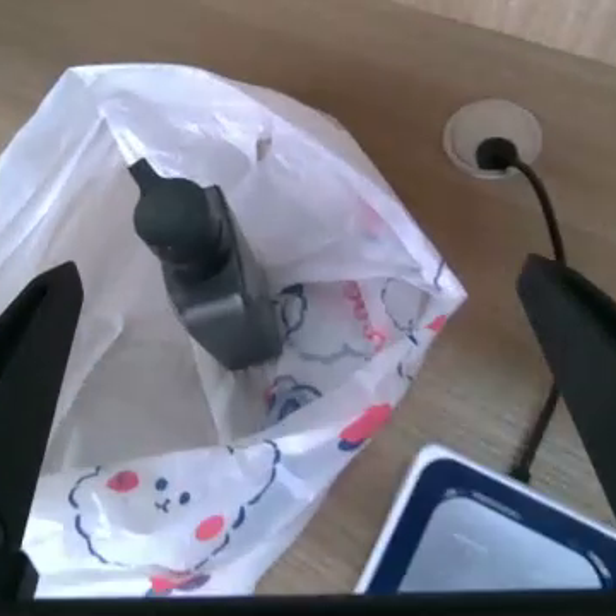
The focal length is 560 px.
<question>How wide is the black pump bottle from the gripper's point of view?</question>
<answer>Close to 4.0 cm.</answer>
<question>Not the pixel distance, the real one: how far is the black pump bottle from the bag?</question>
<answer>That's roughly 9.7 cm.</answer>
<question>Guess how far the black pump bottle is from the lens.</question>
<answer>Approximately 24.3 cm.</answer>
